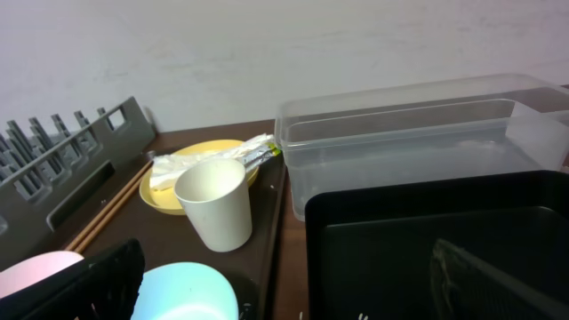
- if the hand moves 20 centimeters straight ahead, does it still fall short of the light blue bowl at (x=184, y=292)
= Nope.
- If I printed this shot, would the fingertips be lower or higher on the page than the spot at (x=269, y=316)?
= Higher.
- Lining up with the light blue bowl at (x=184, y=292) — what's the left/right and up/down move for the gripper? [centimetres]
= left: 8.7, down: 14.1
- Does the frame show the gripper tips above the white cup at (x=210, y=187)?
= Nope.
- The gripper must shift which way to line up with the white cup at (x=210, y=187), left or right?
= left
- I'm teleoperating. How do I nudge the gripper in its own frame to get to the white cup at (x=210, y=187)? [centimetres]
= left: 8.3, down: 9.5, forward: 21.4
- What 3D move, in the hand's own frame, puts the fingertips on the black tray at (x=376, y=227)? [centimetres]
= right: 10.3, down: 12.9, forward: 18.6
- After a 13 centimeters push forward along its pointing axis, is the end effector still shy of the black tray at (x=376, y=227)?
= Yep.
